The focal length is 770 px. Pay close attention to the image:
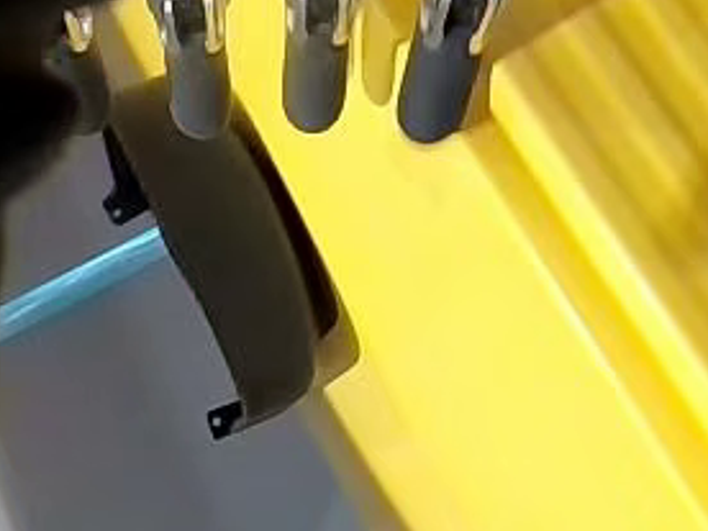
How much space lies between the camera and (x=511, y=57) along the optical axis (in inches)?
5.84

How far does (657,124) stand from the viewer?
15.2 cm

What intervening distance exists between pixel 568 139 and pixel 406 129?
0.108 ft

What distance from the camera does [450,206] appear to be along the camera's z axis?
179 mm

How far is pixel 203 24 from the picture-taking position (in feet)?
0.479

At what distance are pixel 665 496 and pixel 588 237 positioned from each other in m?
0.055

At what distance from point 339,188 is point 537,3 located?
3.39 inches

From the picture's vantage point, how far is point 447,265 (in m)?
0.199

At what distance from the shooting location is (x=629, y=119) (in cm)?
15.1

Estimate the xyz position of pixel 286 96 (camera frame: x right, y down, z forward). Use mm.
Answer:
(-16, -38, 173)

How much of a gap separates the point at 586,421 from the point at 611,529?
3.4 cm

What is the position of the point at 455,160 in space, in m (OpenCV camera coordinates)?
(0.021, -0.022, 0.166)

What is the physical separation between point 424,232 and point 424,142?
35 millimetres

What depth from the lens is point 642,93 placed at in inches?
5.98

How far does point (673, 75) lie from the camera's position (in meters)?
0.153

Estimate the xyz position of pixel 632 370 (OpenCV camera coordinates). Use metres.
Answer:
(0.053, 0.020, 0.159)

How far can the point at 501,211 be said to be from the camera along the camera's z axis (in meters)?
0.162
